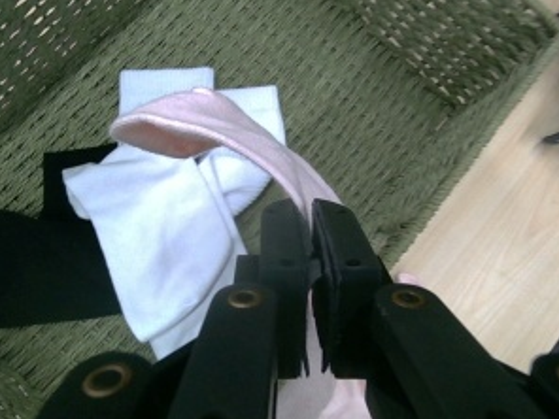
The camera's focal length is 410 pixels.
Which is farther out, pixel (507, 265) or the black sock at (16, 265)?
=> Pixel (507, 265).
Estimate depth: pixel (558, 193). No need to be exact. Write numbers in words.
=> Thirty-six centimetres.
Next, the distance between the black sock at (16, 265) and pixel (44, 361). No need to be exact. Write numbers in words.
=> Seven centimetres.
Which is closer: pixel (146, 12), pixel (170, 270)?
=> Pixel (170, 270).
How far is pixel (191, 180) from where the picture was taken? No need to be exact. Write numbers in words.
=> Twenty-eight centimetres.
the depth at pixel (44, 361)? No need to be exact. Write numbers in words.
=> Twenty-seven centimetres.
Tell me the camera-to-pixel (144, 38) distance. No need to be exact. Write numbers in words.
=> Thirty-one centimetres.
